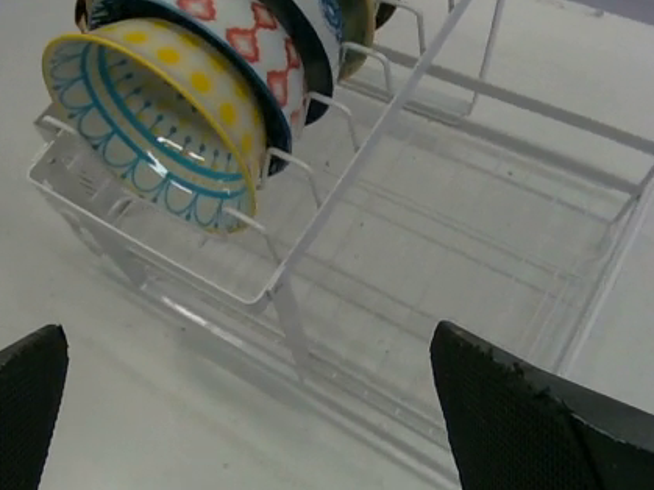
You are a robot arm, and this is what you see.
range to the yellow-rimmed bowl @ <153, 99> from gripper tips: 19.6 cm
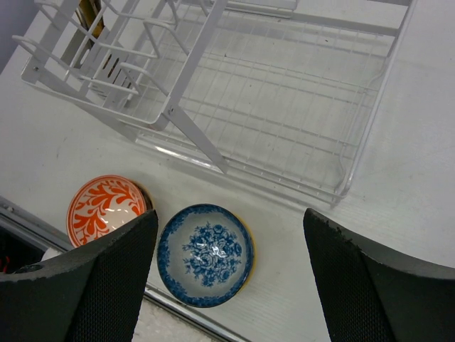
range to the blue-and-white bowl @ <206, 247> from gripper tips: 24.6 cm
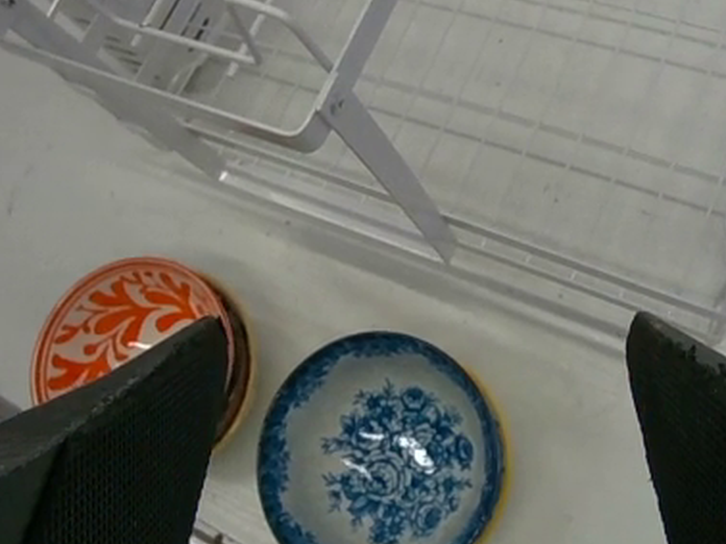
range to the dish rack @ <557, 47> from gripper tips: 38.0 cm
